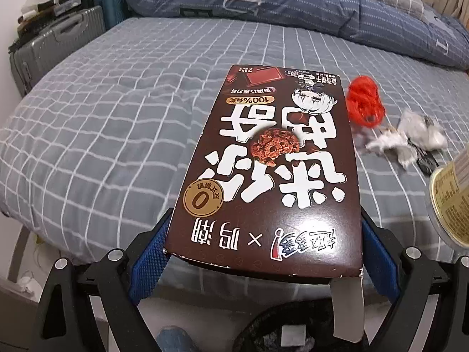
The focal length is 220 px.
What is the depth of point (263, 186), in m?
0.103
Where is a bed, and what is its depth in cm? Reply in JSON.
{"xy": [104, 117], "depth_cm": 27.4}
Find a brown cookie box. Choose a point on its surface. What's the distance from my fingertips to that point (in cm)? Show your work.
Where the fingertips would meet: at (262, 209), depth ~ 13.1 cm
Brown cookie box: at (275, 167), depth ~ 10.9 cm
Ahead = object depth - fingertip depth = 10.9 - 13.1 = -2.2 cm
Right of the fingertips ~ 0.6 cm
Down from the fingertips ~ -2.7 cm
Distance = sqrt(ahead**2 + right**2 + down**2) = sqrt((-2.2)**2 + 0.6**2 + (-2.7)**2) = 3.5 cm
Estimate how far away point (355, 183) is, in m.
0.103
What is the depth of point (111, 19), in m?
0.695
